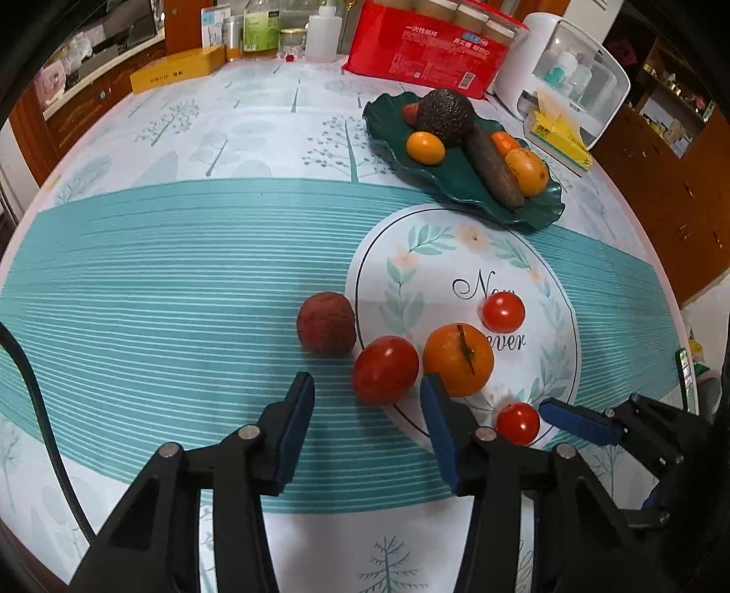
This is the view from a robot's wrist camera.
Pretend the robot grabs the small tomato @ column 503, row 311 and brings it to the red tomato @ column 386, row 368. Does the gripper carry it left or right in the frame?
left
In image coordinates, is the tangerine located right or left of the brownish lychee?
right
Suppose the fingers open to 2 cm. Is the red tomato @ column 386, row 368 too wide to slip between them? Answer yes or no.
Yes
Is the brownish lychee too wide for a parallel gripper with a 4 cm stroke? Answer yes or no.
No
